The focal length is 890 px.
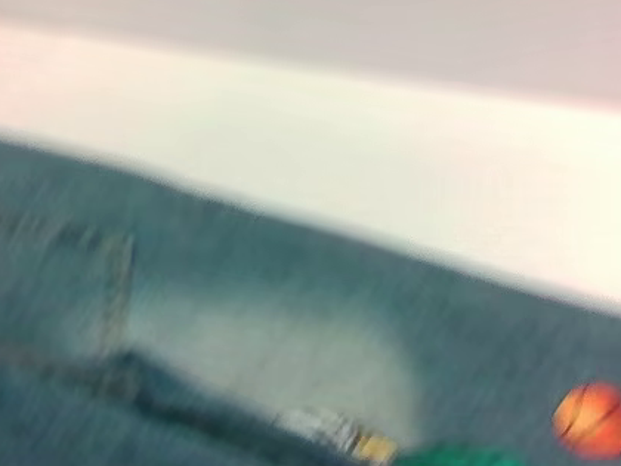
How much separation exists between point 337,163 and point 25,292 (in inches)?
6.43

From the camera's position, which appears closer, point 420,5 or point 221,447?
point 221,447

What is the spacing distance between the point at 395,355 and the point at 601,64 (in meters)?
0.20

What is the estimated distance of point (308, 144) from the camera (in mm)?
463

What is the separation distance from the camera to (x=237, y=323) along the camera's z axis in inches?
14.85

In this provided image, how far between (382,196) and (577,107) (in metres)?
0.12

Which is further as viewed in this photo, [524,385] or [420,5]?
[420,5]

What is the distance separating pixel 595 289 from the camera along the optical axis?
15.06 inches

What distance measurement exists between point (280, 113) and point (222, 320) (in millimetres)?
146

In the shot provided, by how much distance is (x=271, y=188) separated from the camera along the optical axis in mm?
441

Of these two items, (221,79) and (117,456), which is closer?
(117,456)

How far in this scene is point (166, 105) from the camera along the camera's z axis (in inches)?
19.42

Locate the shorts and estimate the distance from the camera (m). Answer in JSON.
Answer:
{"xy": [161, 335], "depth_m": 0.375}

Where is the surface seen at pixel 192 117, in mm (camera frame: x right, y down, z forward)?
(-64, -63, 485)

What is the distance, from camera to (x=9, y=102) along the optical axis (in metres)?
0.50

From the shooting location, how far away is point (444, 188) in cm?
43.3

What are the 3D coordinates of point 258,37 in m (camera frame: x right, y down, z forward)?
(-0.030, -0.110, 0.506)

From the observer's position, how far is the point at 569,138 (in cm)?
45.3
